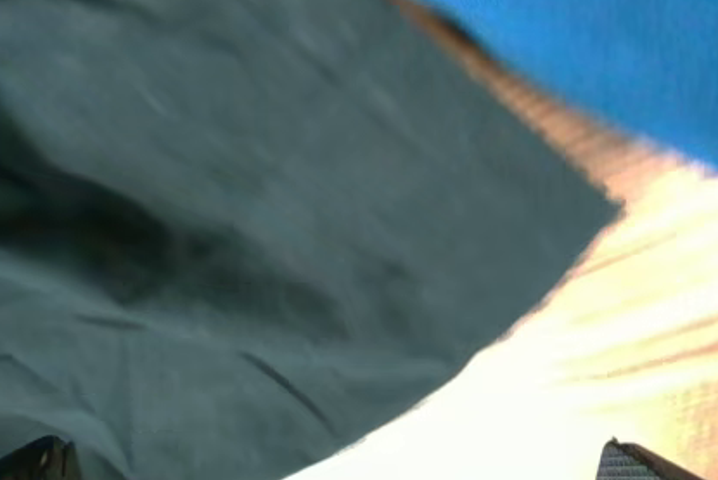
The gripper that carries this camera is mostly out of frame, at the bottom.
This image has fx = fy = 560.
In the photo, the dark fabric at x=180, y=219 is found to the left of the gripper.
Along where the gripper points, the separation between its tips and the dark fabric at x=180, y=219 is 142mm.
